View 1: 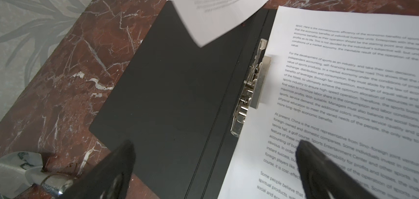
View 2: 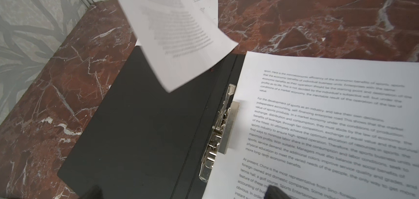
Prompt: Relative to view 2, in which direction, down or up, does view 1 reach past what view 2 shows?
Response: Down

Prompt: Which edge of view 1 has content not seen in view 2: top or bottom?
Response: Bottom

